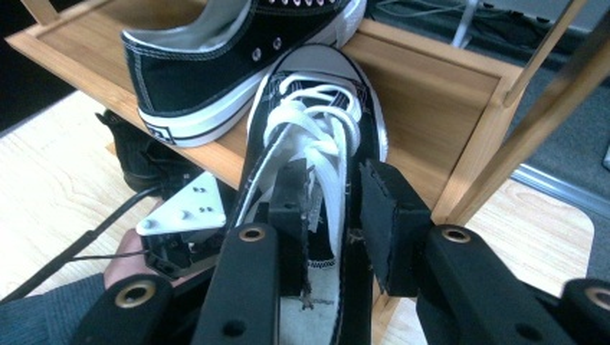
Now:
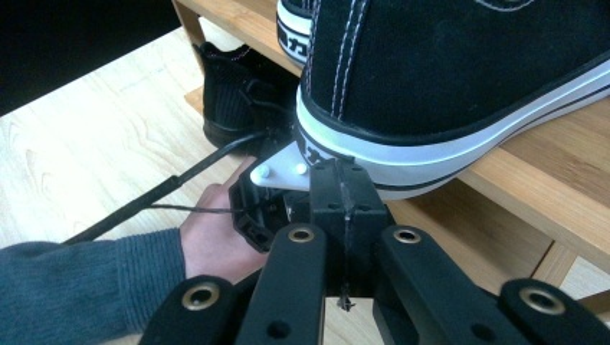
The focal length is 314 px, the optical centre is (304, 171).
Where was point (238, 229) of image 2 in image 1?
[149, 265]
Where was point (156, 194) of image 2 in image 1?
[74, 249]
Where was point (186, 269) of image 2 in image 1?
hidden
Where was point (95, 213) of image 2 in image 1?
[27, 270]
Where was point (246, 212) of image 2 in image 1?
[152, 251]
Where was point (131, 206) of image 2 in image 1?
[54, 262]
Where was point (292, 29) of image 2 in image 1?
[150, 121]
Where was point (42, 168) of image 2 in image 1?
out of view
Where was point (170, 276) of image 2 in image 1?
hidden
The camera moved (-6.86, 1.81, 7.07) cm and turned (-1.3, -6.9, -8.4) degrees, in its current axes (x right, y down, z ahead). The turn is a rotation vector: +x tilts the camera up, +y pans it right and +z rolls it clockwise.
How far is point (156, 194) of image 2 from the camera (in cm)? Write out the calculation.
Same point in image 1: (74, 249)
Lens distortion: small
Corrected for the turn = (74, 249) rotated by (1.3, 6.9, 8.4) degrees = (121, 207)
Shift in x = 121 − 156 = -35 px
Pixels from centre = 121 − 304 = -183 px
Depth = (focal length × move right − pixels from centre × move ahead) / shift = (314 × (-6.86) − (-183) × 7.07) / (-35) = (-2154.04 − (-1293.81)) / (-35) = -860.23 / (-35) = 24.6 cm
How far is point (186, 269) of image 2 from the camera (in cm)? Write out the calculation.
Same point in image 1: hidden, so can't triangulate
Estimated depth ≈ 24.4 cm
